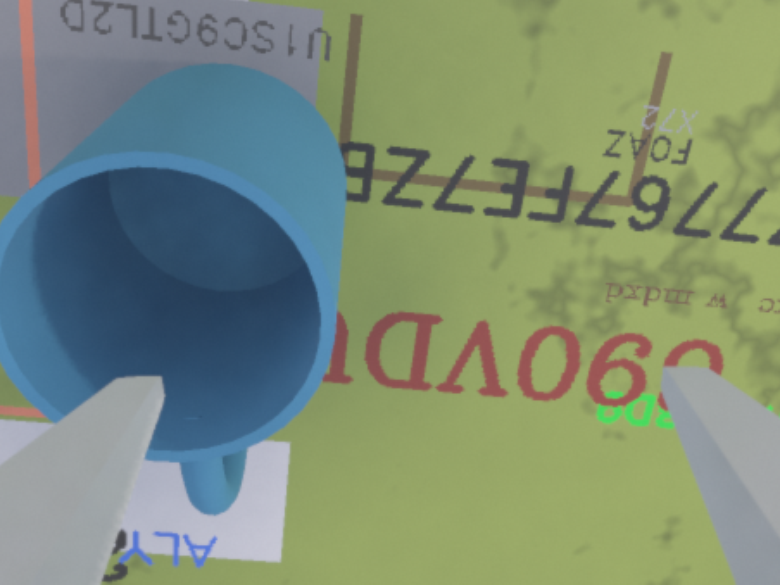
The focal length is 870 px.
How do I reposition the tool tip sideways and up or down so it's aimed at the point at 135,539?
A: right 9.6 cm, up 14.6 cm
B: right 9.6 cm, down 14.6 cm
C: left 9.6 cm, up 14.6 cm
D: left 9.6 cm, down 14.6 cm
D
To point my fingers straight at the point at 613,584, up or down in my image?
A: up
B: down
B
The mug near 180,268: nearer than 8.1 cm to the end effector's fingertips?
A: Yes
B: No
B
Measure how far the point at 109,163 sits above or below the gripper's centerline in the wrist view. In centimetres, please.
Up 1.8 cm
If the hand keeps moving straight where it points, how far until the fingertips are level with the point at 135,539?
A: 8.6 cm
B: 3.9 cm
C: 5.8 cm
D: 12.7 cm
D
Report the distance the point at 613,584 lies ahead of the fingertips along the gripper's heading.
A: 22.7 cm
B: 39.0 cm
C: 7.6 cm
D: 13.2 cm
D
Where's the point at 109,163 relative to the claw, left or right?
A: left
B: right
A
